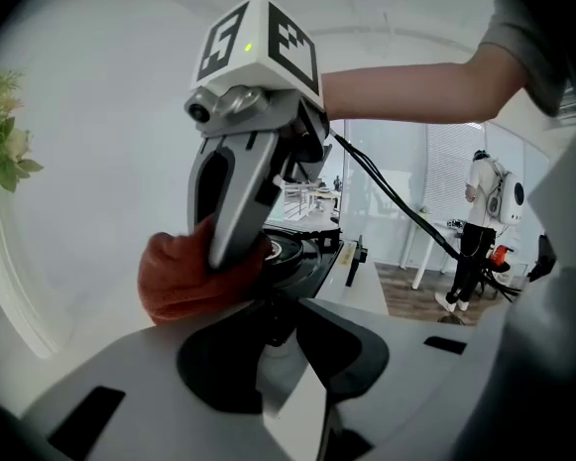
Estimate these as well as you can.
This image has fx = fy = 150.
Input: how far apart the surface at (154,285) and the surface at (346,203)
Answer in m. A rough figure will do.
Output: 2.35
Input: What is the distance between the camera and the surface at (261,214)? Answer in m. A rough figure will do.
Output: 0.11
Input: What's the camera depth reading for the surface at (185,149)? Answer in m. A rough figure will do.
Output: 0.79
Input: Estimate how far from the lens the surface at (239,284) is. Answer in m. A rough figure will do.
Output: 0.12
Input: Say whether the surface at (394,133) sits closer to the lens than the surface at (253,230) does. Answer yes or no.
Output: no
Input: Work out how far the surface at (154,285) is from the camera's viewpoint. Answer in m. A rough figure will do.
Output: 0.08
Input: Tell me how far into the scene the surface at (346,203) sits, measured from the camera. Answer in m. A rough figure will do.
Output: 2.17
